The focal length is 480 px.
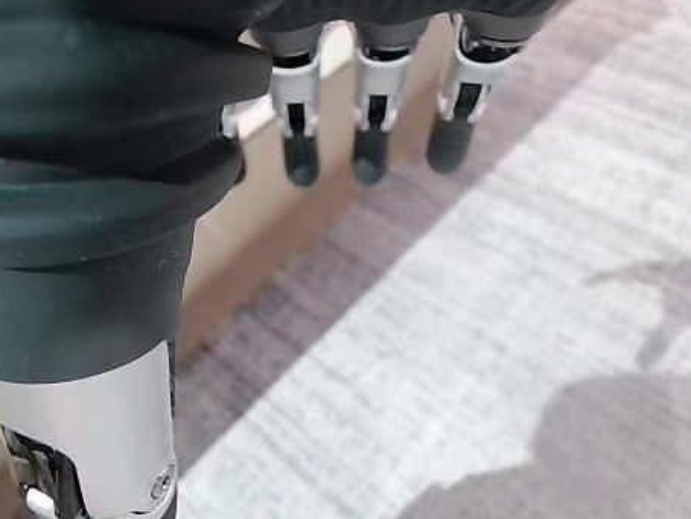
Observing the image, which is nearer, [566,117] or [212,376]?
[212,376]

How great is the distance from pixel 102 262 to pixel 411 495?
1.580ft

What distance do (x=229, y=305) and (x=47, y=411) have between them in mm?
489

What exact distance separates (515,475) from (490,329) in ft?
0.522

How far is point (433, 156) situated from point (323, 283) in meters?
0.430

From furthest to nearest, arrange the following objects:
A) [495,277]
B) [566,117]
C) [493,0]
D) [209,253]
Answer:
1. [566,117]
2. [495,277]
3. [209,253]
4. [493,0]

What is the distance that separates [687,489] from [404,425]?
0.266 metres

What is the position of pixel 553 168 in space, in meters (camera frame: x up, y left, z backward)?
(0.121, -0.279, -0.698)

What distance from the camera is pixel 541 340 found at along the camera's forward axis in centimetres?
55.8

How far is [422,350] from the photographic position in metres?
0.555

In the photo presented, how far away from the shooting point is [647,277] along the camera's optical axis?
598 mm

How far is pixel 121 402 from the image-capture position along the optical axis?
0.242 ft

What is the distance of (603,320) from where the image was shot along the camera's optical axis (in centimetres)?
57.0

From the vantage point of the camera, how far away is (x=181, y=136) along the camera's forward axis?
0.063 metres

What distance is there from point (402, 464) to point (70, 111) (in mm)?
501

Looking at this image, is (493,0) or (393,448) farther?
(393,448)

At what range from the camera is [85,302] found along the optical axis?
0.214 ft

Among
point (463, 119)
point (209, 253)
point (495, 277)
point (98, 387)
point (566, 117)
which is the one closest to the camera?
point (98, 387)

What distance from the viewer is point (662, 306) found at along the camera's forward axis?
0.577 m

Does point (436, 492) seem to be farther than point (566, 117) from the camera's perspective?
No

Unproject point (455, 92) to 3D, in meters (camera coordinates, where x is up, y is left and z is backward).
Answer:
(0.052, -0.034, -0.162)

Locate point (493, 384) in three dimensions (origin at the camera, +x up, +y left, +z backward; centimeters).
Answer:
(-13.6, -16.0, -53.1)

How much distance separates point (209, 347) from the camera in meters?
0.569
